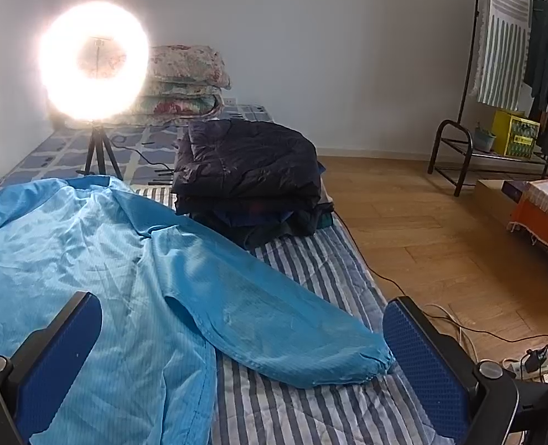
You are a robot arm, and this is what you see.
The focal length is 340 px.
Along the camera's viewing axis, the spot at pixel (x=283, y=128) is 73.1 cm out.
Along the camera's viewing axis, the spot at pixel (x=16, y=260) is 50.6 cm out.
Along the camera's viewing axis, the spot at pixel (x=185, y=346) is 42.5 cm out.
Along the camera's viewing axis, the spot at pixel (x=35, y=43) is 106.2 cm out.
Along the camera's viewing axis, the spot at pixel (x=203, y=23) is 159.9 cm out.
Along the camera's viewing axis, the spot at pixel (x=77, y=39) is 71.6 cm out.
